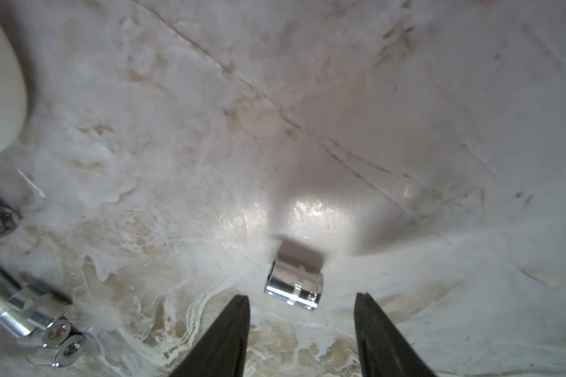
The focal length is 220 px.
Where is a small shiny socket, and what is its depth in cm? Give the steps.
Position in the image: (293, 284)
Edge pixels: (269, 273), (321, 294)
Apparent size = √((321 - 269)² + (294 - 273)²) = 56 px
Actual size ≈ 2.6 cm
Depth = focal length · actual size / apparent size = 220 · 2.6 / 56 = 10.2 cm
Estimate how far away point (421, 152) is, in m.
0.083
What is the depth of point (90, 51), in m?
0.081
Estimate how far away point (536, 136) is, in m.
0.076
